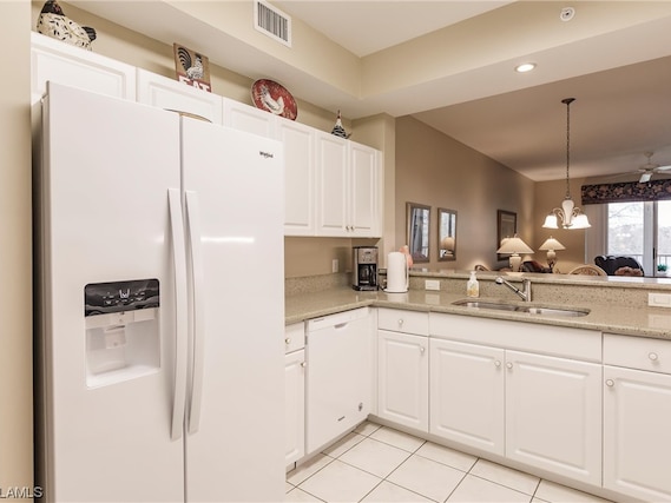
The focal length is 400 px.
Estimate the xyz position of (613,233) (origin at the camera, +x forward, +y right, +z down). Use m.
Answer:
(7.99, 5.62, -0.36)

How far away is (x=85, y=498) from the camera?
1.14 m

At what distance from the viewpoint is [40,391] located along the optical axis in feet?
3.80

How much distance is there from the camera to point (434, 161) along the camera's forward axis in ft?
15.3

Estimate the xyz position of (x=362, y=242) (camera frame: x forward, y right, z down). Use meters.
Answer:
(3.60, 0.25, -0.09)

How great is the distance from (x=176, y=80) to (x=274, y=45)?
0.66m

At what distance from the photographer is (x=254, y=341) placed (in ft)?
5.19

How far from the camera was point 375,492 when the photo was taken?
2.00 metres

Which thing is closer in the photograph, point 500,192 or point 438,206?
point 438,206

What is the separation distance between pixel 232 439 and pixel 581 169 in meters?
7.82

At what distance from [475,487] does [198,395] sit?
5.04ft

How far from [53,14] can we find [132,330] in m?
1.31

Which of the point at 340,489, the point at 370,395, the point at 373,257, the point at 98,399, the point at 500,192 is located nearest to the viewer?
the point at 98,399

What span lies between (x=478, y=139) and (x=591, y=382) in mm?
4043

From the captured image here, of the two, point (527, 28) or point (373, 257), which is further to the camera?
point (373, 257)

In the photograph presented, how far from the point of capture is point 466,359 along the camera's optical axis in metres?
2.26

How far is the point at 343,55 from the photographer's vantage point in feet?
9.61

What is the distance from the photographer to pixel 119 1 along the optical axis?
1.86m

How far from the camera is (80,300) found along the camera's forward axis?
1.13 m

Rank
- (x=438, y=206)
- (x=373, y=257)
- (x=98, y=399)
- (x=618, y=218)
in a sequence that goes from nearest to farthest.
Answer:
(x=98, y=399) → (x=373, y=257) → (x=438, y=206) → (x=618, y=218)

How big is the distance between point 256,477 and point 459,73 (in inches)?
99.6

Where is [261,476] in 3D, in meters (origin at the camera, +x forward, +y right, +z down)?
(1.61, -0.30, 0.91)

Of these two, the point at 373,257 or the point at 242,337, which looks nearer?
the point at 242,337
